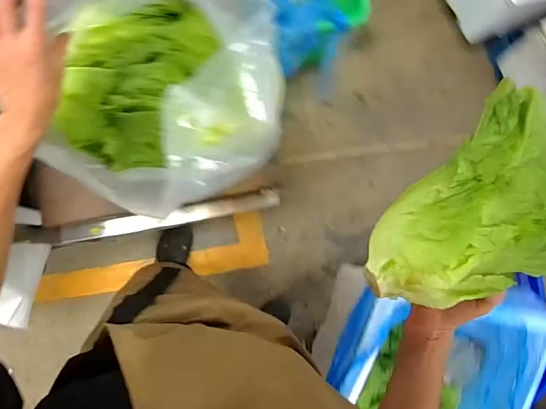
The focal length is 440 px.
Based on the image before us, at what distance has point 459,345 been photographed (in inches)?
36.52

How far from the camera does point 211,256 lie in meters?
1.349

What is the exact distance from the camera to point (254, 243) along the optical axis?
134.9 cm

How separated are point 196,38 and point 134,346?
0.444 m

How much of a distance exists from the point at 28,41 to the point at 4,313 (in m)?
0.822

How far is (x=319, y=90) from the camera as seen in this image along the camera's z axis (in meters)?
1.335

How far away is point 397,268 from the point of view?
1.079 ft

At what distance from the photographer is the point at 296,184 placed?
138.7cm

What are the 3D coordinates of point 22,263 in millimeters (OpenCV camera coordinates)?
(-576, 152, 888)

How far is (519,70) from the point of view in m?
1.110

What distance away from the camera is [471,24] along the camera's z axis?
1206 millimetres

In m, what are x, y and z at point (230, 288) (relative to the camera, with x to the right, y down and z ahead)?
(-0.129, 0.266, 1.359)

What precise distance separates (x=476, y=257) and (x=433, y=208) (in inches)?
2.30

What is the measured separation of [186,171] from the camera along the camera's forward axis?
0.457 m

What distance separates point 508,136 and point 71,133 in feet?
2.091

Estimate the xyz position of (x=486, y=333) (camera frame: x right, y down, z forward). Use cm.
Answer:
(52.2, 31.3, 91.9)
